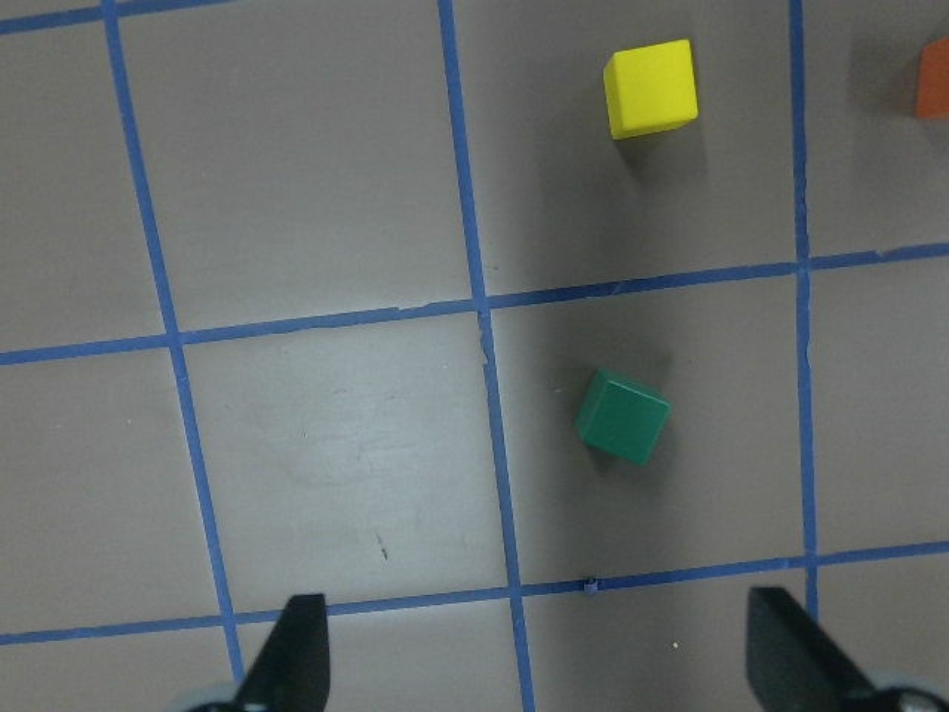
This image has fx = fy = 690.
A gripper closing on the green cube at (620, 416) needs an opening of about 6 cm.
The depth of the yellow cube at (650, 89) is 44 cm.
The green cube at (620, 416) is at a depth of 48 cm.
